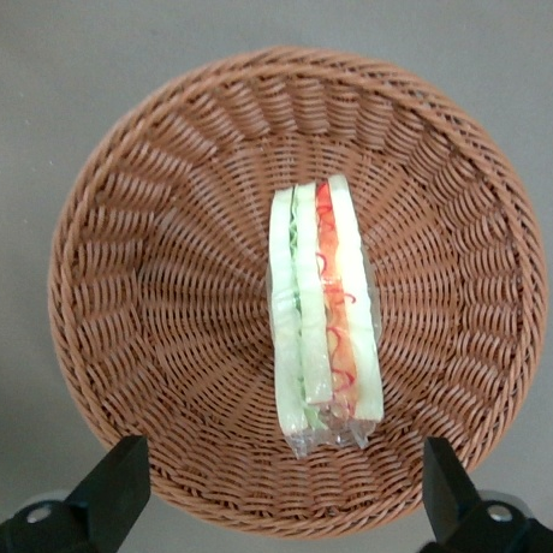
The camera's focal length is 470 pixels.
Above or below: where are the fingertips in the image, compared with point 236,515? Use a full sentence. In the image, the fingertips are above point 236,515.
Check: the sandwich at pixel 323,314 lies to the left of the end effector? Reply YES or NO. NO
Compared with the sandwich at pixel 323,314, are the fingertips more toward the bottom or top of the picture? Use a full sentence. The fingertips are closer to the bottom edge than the sandwich at pixel 323,314.
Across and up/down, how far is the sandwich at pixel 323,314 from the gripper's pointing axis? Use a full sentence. The in-plane displacement from the gripper axis to the sandwich at pixel 323,314 amounts to 1 centimeter to the right and 3 centimeters up.
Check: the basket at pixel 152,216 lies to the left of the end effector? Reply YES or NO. YES
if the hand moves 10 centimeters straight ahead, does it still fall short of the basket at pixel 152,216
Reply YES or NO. YES
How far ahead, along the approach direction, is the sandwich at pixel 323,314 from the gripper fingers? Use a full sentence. The axial distance from the jaws to the sandwich at pixel 323,314 is 7 centimeters.
